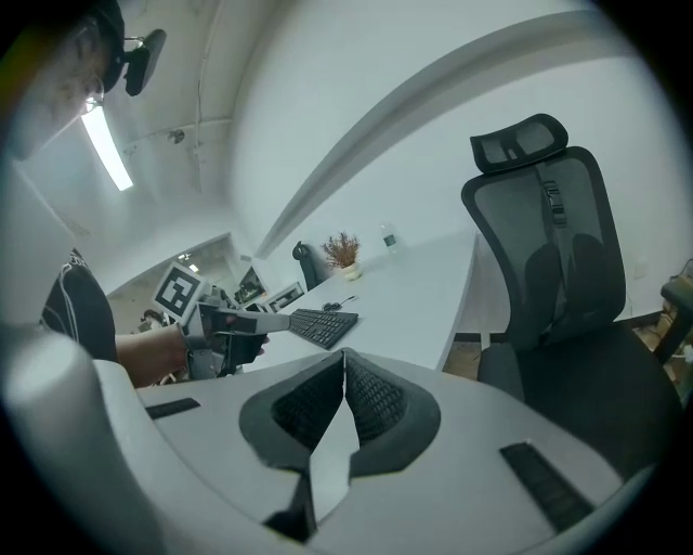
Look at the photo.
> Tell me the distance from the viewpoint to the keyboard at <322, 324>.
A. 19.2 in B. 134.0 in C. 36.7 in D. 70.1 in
A
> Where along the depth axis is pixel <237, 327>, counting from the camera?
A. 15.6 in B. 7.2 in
B
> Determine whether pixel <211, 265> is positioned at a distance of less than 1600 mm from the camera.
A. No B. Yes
A
